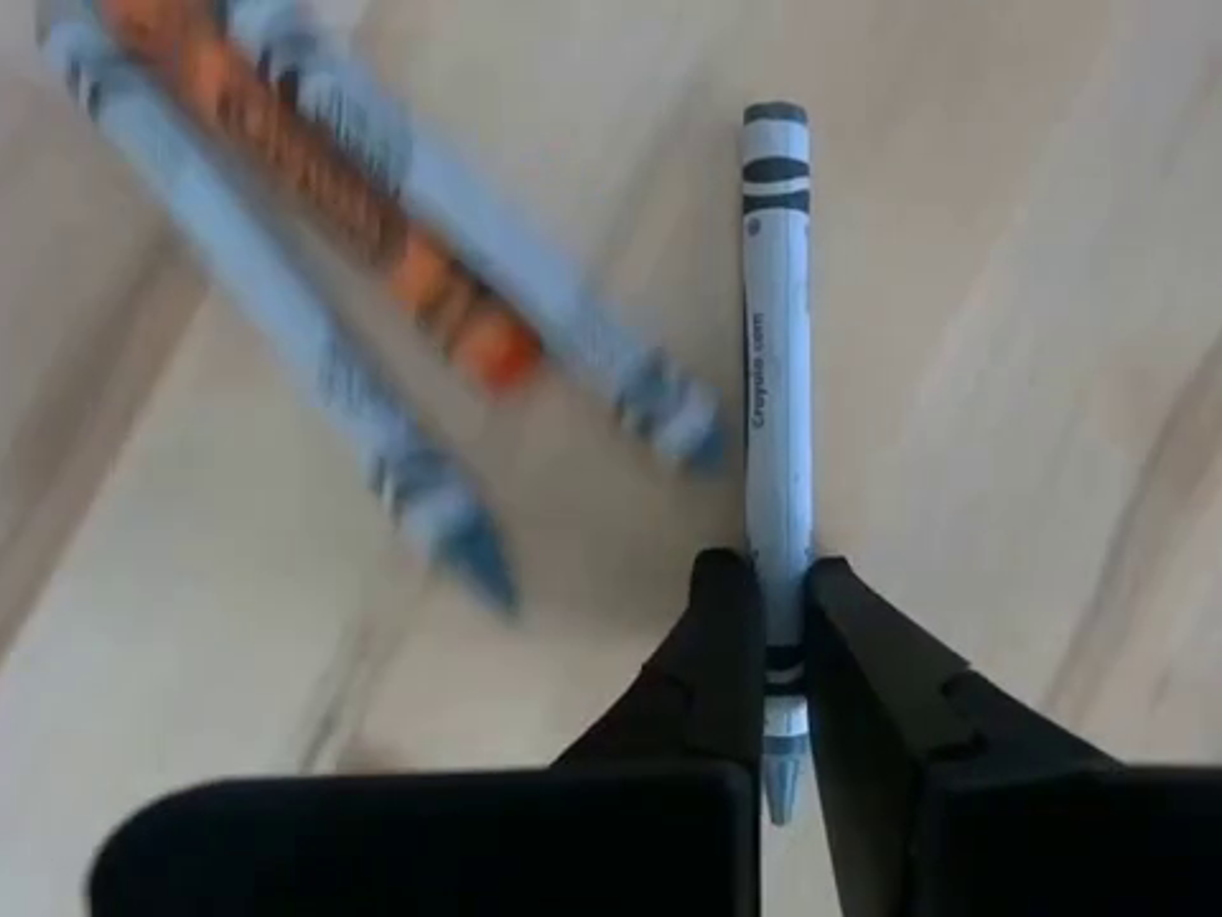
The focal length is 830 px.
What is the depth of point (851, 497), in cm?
10.5
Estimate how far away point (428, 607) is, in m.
0.103
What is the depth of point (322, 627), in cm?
10.3
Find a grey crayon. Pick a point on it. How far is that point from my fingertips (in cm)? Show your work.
Where the fingertips would meet: pixel (800, 599), depth ~ 10.9 cm
Grey crayon: pixel (772, 334), depth ~ 9.8 cm
Ahead = object depth - fingertip depth = 9.8 - 10.9 = -1.1 cm
Right of the fingertips ~ -0.4 cm
Down from the fingertips ~ -3.3 cm
Straight-line distance = sqrt(ahead**2 + right**2 + down**2) = sqrt((-1.1)**2 + (-0.4)**2 + (-3.3)**2) = 3.5 cm
